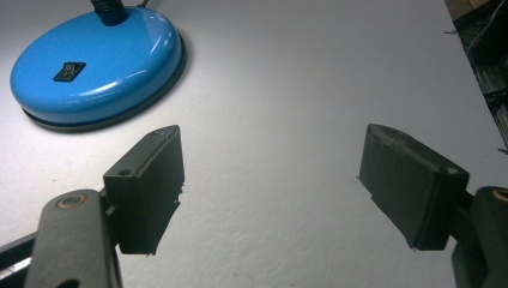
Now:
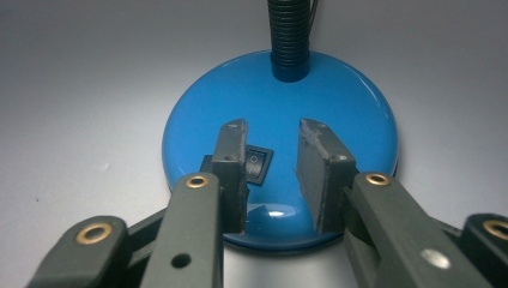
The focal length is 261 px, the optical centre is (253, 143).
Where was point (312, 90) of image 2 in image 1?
[124, 28]
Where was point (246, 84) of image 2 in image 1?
[80, 30]
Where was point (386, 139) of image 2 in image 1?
[162, 49]
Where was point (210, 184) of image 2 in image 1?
on the gripper
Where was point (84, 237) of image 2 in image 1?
on the gripper
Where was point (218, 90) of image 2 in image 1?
[59, 36]
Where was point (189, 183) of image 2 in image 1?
on the gripper
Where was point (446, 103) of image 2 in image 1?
[230, 34]
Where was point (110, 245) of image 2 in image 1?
on the gripper
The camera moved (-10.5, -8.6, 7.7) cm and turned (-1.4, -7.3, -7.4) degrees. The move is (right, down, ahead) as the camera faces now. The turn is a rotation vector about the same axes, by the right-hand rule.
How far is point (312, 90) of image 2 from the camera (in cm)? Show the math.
Match in image 1: (124, 28)
Lens distortion: small
Corrected for the turn = (124, 28) rotated by (1.4, 7.3, 7.4) degrees = (177, 13)
Parallax in x = 177 − 312 = -135 px
Pixels from centre = 177 − 253 = -76 px
Depth = (focal length × move right − pixels from centre × move ahead) / parallax = (261 × (-10.5) − (-76) × 7.7) / (-135) = (-2740.5 − (-585.2)) / (-135) = -2155.3 / (-135) = 16.0 cm
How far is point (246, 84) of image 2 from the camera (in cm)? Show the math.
Match in image 1: (80, 30)
Lens distortion: small
Corrected for the turn = (80, 30) rotated by (1.4, 7.3, 7.4) degrees = (138, 12)
Parallax in x = 138 − 246 = -108 px
Pixels from centre = 138 − 253 = -115 px
Depth = (focal length × move right − pixels from centre × move ahead) / parallax = (261 × (-10.5) − (-115) × 7.7) / (-108) = (-2740.5 − (-885.5)) / (-108) = -1855 / (-108) = 17.2 cm
